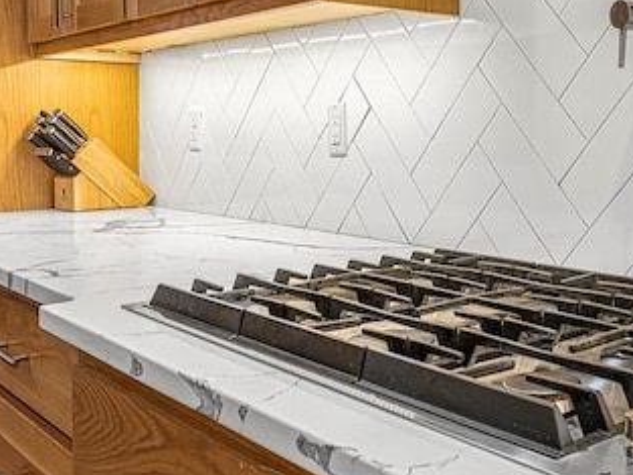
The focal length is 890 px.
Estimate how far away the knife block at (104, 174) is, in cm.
255.7
